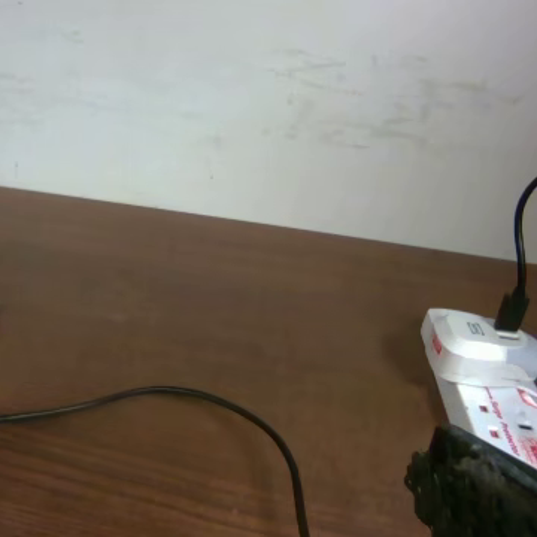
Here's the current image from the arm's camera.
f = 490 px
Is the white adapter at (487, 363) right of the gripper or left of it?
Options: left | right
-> right
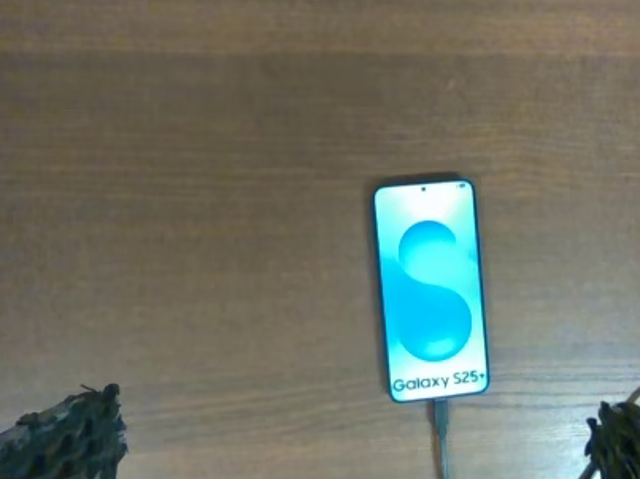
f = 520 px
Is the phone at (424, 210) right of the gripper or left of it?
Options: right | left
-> right
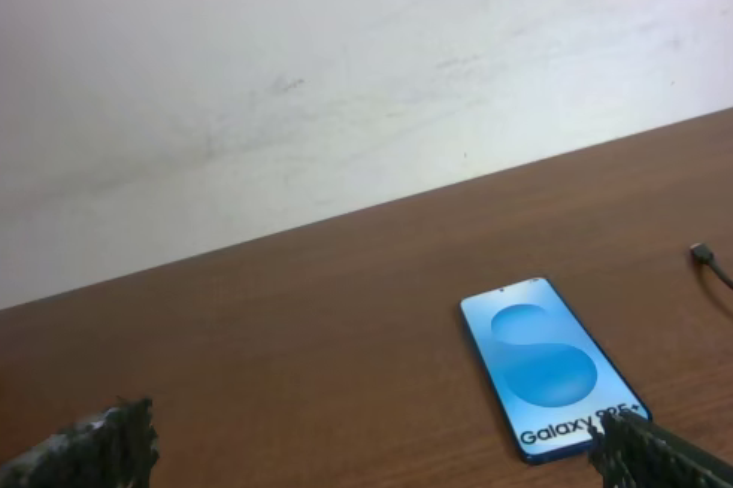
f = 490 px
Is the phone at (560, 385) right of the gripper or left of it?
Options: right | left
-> right
